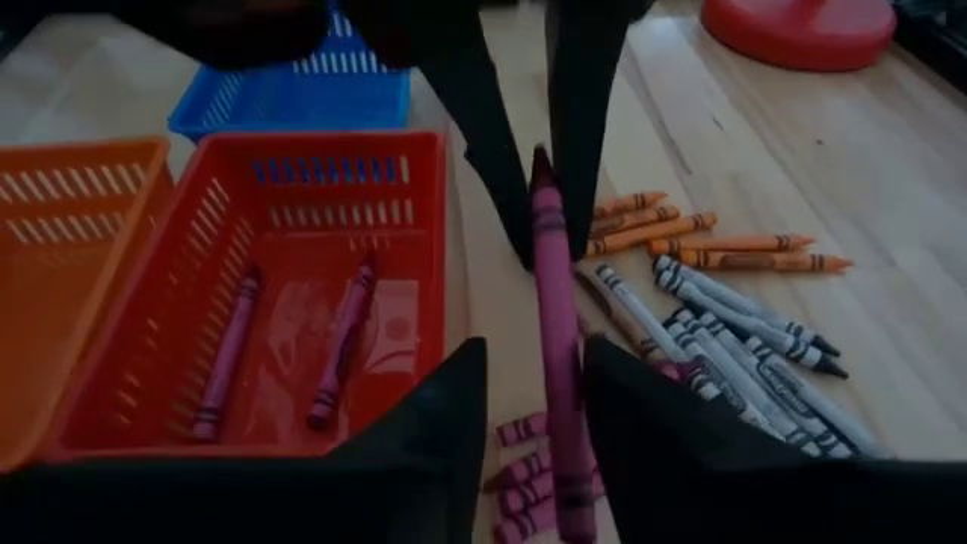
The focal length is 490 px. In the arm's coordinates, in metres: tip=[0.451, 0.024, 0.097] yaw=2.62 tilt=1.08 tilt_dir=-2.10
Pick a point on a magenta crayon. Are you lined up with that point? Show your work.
Magenta crayon: pixel (568, 443)
Spot straight below the gripper: (538, 358)
Error right in the image ≈ 0.006 m
Error up in the image ≈ -0.016 m
Image right, in the arm's axes = (cos(yaw), sin(yaw)) = (cos(2.62), sin(2.62)) = (-0.867, 0.498)
Image up, in the arm's axes = (-sin(yaw), cos(yaw)) = (-0.498, -0.867)
Move = error right × image right + error up × image up = 0.006 × (-0.867, 0.498) + (-0.016) × (-0.498, -0.867) = (0.003, 0.017) m
New position = tip + move = (0.451, 0.024) + (0.003, 0.017) = (0.454, 0.041) m
Length of the move = √(0.003² + 0.017²) = 0.017 m
Lined up (within 0.02 m)? 0.017 < 0.02, so yes
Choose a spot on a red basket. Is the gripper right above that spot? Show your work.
Red basket: pixel (293, 201)
Spot straight below the gripper: (538, 358)
Error right in the image ≈ -0.110 m
Error up in the image ≈ 0.134 m
Image right, in the arm's axes = (cos(yaw), sin(yaw)) = (cos(2.62), sin(2.62)) = (-0.867, 0.498)
Image up, in the arm's axes = (-sin(yaw), cos(yaw)) = (-0.498, -0.867)
Move = error right × image right + error up × image up = -0.110 × (-0.867, 0.498) + 0.134 × (-0.498, -0.867) = (0.029, -0.171) m
New position = tip + move = (0.451, 0.024) + (0.029, -0.171) = (0.480, -0.147) m
Length of the move = √(0.029² + (-0.171)²) = 0.173 m
Lined up (within 0.02 m)? 0.173 ≥ 0.02, so no
